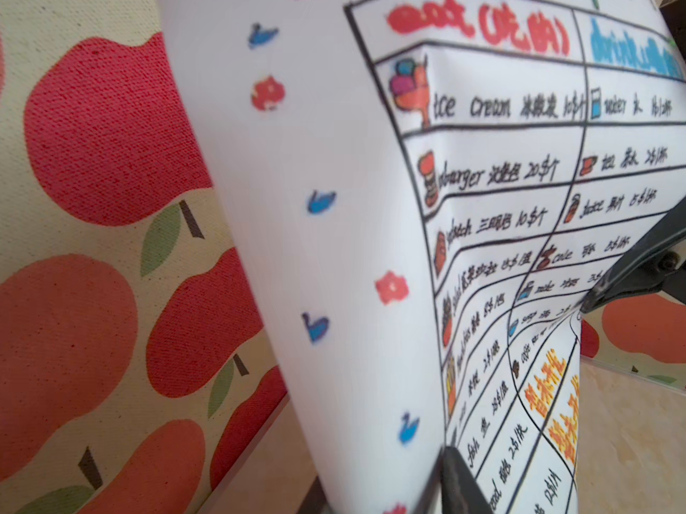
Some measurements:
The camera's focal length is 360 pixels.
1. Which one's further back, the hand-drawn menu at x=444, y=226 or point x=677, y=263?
point x=677, y=263
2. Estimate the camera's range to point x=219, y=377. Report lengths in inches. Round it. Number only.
18
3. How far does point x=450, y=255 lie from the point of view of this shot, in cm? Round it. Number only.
8
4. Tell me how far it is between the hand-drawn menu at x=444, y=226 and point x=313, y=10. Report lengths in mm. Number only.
46
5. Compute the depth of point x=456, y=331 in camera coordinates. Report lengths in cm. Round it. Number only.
9
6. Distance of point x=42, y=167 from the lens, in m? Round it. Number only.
0.28
